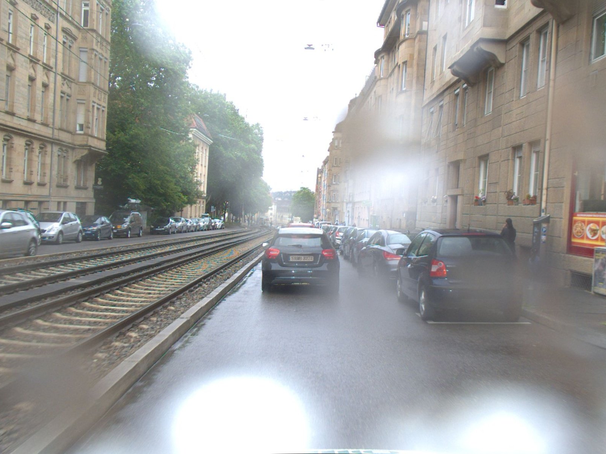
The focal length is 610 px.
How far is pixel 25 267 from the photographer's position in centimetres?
1563

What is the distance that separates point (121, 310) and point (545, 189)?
11721 millimetres

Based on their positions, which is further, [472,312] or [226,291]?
[226,291]

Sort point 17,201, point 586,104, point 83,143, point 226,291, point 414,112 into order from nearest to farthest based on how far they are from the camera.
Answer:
point 226,291
point 586,104
point 17,201
point 414,112
point 83,143

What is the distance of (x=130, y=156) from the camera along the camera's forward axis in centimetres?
5006

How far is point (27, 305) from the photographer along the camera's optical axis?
10120 millimetres

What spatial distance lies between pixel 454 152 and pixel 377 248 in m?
14.0

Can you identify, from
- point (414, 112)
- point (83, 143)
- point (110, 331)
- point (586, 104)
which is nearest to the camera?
point (110, 331)

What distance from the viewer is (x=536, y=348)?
7.70 m

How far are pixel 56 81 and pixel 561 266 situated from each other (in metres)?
34.8

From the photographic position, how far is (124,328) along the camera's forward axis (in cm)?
843

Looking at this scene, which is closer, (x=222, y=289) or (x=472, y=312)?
(x=472, y=312)

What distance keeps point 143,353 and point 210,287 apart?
7.79 m

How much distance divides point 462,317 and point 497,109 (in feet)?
42.9

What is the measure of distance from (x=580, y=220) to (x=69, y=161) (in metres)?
36.5

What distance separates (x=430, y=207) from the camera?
31.9 meters

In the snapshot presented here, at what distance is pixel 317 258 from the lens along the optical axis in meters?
13.1

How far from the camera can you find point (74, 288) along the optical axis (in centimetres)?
1221

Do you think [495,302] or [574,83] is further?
[574,83]

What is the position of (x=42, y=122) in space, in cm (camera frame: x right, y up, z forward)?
(-1639, 628, 3894)

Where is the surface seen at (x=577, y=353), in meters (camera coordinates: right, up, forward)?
(3.37, -1.48, 7.44)

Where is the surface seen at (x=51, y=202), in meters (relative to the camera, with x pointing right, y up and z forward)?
(-16.32, 1.52, 40.22)

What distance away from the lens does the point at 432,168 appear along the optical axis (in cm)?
3198
